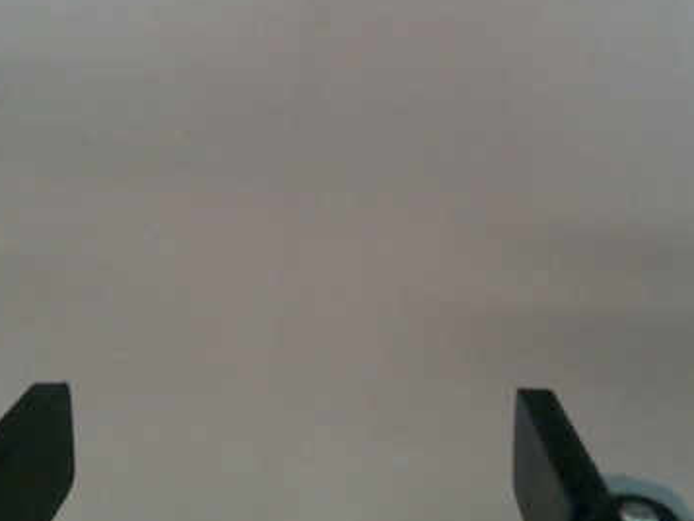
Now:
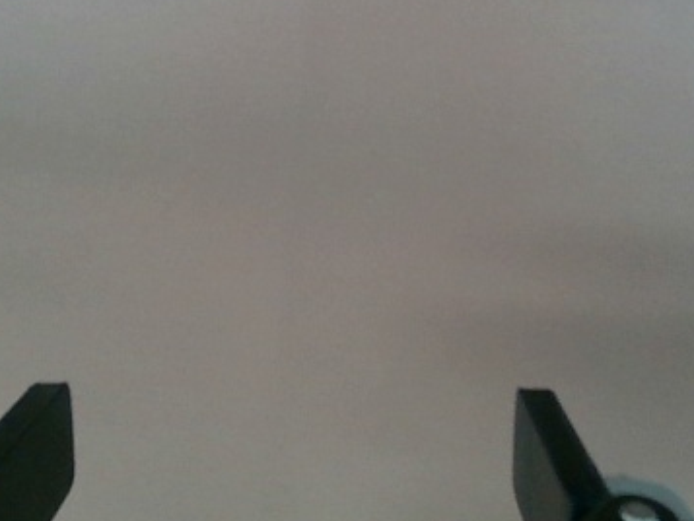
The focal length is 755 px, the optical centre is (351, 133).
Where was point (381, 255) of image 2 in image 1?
[377, 245]
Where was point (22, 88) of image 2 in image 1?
[17, 81]
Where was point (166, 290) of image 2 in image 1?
[162, 282]
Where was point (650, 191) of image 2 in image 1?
[644, 180]
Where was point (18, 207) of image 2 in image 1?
[14, 200]
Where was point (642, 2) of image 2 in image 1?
out of view
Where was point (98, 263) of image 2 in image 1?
[94, 255]
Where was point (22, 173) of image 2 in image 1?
[18, 167]
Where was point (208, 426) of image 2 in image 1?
[206, 417]
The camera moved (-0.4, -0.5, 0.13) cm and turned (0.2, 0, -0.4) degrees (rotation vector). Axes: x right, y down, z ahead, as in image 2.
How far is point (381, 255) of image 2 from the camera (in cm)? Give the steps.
Match in image 1: (377, 245)
Lens distortion: small
Without the rotation = (377, 245) rotated by (-0.2, 0, 0.4) degrees = (376, 248)
Shift in y = 248 - 255 = -7 px, too small to triangulate
Estimated depth ≈ 58.5 cm
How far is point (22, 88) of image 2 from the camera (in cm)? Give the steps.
Match in image 1: (17, 81)
Lens distortion: small
Without the rotation = (17, 81) rotated by (-0.2, 0, 0.4) degrees = (17, 81)
Shift in y = 81 - 88 = -7 px, too small to triangulate
Estimated depth ≈ 57.6 cm
